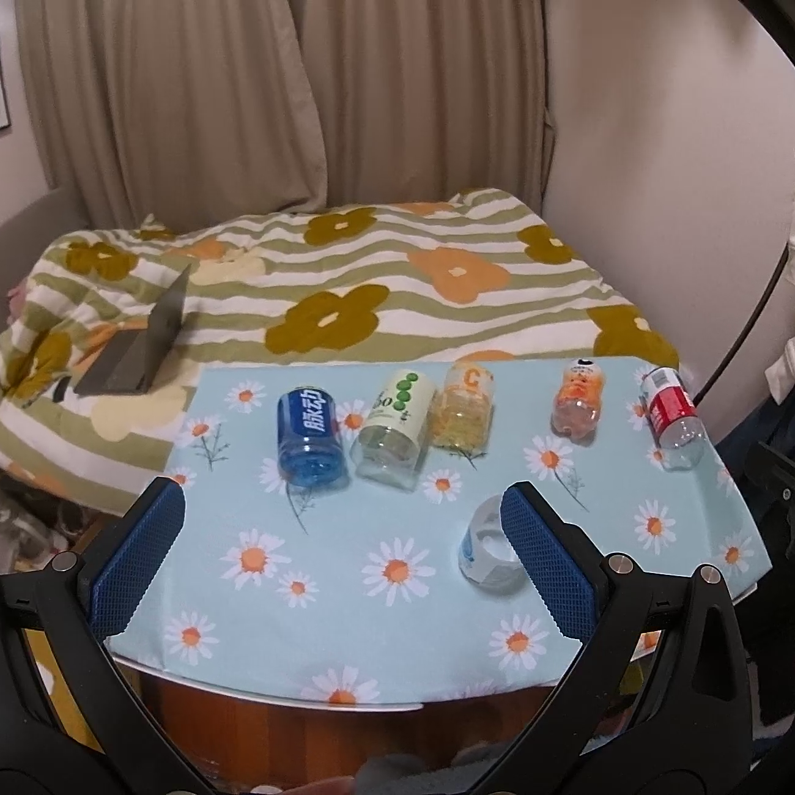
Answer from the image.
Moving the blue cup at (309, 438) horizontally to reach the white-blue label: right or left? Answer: Right
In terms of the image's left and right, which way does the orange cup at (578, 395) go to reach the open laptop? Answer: Left
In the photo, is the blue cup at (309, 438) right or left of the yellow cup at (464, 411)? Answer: Left
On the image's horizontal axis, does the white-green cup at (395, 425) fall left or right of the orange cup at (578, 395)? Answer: Left
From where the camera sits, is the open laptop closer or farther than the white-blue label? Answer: Farther
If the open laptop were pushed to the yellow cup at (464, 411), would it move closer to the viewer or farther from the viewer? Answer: Closer
